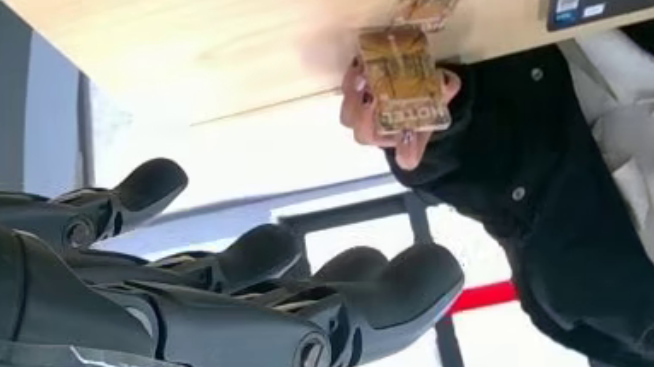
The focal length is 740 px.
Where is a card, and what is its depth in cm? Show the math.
Position in the image: (405, 84)
Edges: (369, 87), (438, 72)
Apparent size = √((438 - 369)² + (87 - 72)²) = 71 px
Real size ≈ 5.4 cm
Distance = focal length × real size / apparent size = 740 × 5.4 / 71 = 56.3 cm
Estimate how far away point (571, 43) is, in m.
0.78
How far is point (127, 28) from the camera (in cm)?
53.4
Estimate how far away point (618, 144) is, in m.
0.78
